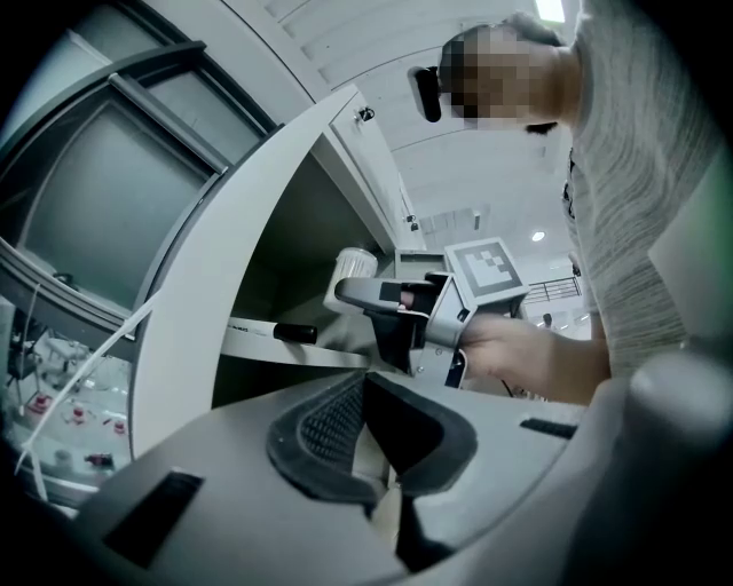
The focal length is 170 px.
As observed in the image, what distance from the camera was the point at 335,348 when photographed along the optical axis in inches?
13.49

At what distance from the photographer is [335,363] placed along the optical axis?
8.37 inches

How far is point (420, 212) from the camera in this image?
6.711ft

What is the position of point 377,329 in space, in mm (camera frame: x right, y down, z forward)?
(13, 46, 214)

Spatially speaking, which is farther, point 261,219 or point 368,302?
point 368,302

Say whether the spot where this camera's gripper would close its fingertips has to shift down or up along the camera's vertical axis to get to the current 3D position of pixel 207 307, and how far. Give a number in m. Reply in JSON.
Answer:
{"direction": "up", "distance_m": 0.047}

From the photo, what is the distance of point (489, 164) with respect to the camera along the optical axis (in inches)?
52.61

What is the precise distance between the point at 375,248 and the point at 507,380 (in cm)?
33.9

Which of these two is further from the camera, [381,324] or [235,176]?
[381,324]

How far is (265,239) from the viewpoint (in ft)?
1.200

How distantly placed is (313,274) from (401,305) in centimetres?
36.8

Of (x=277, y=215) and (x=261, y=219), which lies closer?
(x=261, y=219)

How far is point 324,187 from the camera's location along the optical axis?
242 mm

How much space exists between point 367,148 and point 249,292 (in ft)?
1.530

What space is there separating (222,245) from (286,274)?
19.62 inches

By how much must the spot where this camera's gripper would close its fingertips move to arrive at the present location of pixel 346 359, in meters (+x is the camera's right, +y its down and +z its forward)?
(-0.037, 0.043, 0.127)

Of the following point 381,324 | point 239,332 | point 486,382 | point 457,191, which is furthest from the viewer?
point 457,191

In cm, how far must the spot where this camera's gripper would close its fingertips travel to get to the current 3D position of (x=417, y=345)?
9.4

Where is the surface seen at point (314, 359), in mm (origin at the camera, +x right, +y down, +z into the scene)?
(-59, 76, 182)

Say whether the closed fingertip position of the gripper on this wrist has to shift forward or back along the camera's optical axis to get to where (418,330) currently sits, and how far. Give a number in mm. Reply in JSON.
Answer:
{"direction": "forward", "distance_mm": 76}

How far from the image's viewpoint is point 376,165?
0.306 m

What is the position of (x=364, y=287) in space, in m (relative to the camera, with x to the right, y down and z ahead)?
(-0.002, -0.005, 0.179)

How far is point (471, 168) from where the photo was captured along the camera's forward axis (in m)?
1.431

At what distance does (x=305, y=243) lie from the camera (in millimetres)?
378

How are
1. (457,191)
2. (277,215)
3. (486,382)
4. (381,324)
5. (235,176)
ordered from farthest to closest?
1. (457,191)
2. (277,215)
3. (486,382)
4. (381,324)
5. (235,176)

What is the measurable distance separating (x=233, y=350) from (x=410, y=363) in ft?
0.494

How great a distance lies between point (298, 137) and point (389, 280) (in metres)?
0.158
